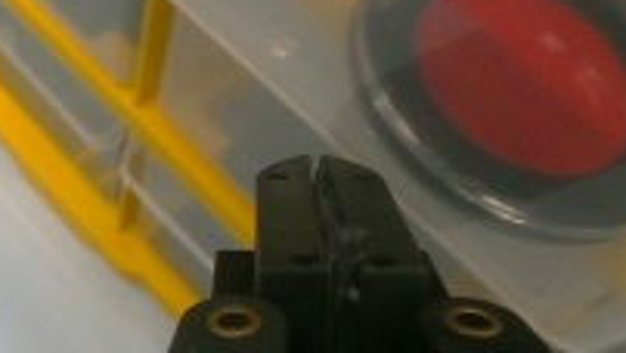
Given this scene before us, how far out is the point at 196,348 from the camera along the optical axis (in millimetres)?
69

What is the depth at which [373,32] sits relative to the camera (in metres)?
0.11

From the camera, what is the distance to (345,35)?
117 mm

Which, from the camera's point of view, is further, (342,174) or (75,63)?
(75,63)

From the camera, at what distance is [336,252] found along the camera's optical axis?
0.286ft

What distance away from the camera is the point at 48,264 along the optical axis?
0.979 ft

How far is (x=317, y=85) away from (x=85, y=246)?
0.706 feet

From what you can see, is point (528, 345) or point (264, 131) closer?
point (528, 345)

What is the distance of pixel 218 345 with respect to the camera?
7.0 centimetres

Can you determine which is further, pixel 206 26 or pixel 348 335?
pixel 206 26

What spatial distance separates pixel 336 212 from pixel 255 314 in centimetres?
2.5

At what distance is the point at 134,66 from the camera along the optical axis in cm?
20.2

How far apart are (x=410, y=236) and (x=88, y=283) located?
243 millimetres

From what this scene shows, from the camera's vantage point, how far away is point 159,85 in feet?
0.67

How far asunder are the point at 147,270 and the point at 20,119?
0.10 meters

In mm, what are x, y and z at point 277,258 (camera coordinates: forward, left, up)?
(86, 5, -10)

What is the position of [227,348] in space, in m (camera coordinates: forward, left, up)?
(0.069, 0.009, -0.018)

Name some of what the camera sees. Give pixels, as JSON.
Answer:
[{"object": "clear drawer", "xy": [457, 72]}, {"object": "black ring", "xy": [522, 88]}]
